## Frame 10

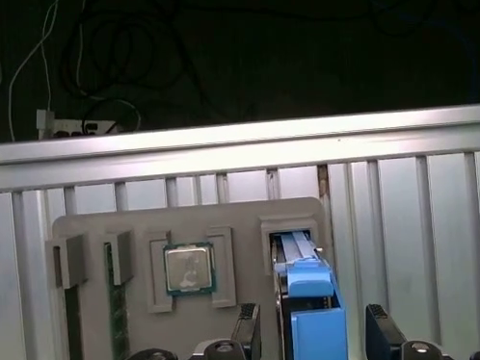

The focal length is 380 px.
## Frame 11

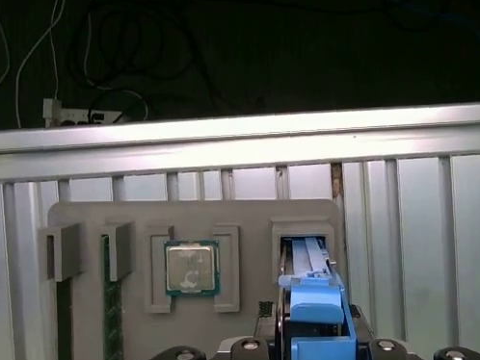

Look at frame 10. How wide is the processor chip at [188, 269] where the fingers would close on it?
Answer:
Around 35 mm, I'd say.
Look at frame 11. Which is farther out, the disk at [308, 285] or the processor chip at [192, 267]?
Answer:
The processor chip.
